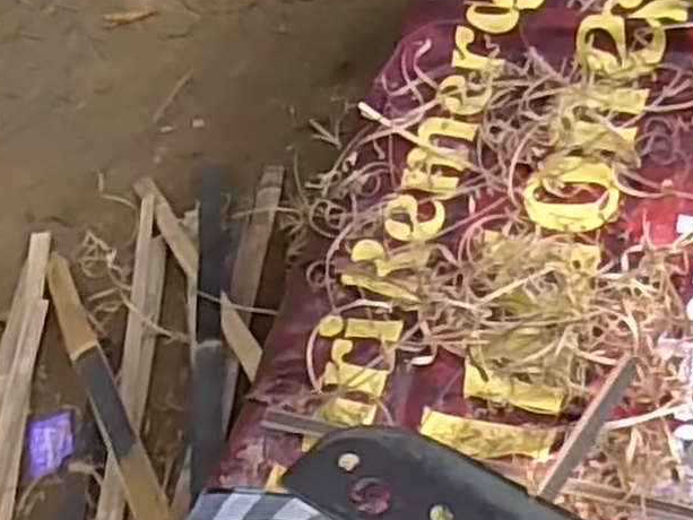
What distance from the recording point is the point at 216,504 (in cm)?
69.3

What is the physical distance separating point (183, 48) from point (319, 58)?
244 mm

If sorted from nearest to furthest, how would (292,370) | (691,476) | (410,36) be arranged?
(691,476) → (292,370) → (410,36)

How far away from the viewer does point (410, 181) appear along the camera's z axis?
814 millimetres

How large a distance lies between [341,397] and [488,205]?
0.699 ft

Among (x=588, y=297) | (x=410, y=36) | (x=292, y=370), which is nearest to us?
(x=588, y=297)

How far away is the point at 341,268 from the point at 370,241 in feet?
0.118

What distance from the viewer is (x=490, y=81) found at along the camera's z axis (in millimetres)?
848

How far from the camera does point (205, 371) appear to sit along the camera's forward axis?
109.3cm

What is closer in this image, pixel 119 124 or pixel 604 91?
pixel 604 91

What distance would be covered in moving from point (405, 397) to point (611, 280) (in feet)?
0.614

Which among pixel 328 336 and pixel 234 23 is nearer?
pixel 328 336

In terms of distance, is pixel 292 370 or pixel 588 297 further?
pixel 292 370

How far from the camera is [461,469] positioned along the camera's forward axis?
0.441m

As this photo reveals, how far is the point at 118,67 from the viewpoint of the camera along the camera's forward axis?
1.597 m

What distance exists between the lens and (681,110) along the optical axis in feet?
2.559

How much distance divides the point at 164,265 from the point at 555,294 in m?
0.763

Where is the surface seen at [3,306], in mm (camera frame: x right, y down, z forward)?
(-503, 69, 1375)

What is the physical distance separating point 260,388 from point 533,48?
1.299ft

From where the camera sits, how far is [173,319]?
1.289 meters

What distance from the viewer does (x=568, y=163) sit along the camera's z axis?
2.570 ft

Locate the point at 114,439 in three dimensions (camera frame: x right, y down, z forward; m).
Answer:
(-0.264, 0.207, 1.058)

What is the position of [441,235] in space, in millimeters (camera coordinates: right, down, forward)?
(84, -21, 778)
